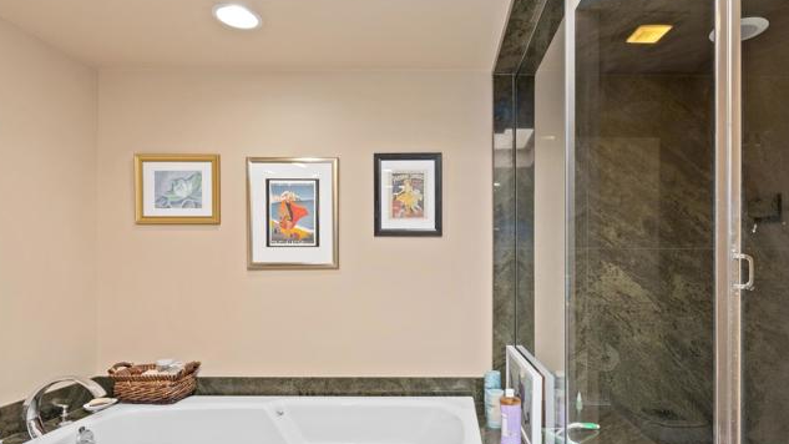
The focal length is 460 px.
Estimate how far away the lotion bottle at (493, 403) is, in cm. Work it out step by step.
Opposite edges: (493, 369), (493, 429)
Actual size ≈ 25.9 cm
Size in pixels = 429 - 369 = 60 px
Depth = focal length × actual size / size in pixels = 460 × 25.9 / 60 = 198.6 cm
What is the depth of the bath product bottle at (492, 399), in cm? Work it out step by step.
Opposite edges: (492, 369), (492, 429)
Actual size ≈ 26.0 cm
Size in pixels = 429 - 369 = 60 px
Depth = focal length × actual size / size in pixels = 460 × 26.0 / 60 = 199.3 cm
